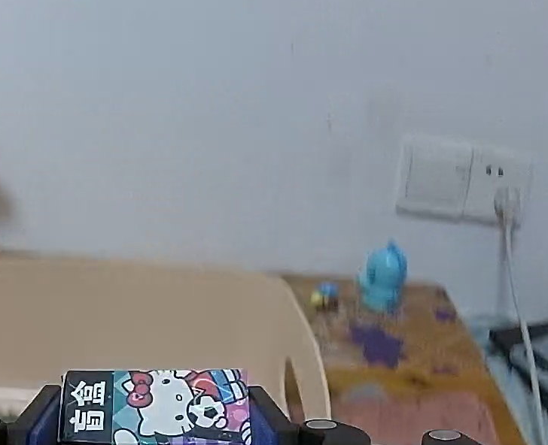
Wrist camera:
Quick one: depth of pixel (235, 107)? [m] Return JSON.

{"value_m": 0.624}

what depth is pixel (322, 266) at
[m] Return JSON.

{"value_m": 0.691}

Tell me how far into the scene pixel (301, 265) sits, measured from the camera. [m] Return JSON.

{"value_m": 0.690}

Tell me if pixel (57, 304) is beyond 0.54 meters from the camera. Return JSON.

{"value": false}

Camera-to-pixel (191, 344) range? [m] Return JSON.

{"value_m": 0.399}

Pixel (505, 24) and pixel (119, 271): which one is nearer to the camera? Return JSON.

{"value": "pixel (119, 271)"}

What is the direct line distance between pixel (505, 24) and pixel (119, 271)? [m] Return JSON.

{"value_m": 0.521}

